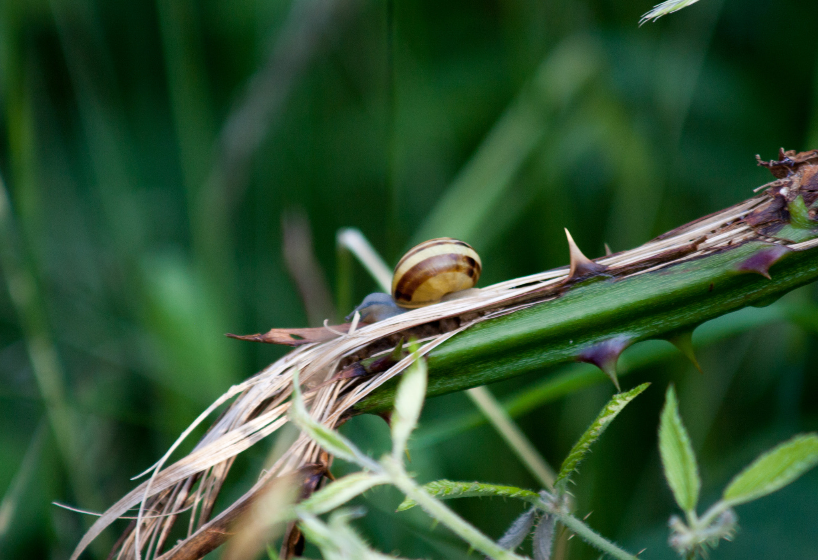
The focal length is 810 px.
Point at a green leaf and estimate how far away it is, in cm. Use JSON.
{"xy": [471, 490], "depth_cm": 16.2}
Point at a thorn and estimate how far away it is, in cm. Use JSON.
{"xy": [606, 355], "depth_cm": 17.9}
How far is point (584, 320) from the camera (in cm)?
18.1
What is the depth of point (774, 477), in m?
0.137
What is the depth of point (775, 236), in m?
0.181
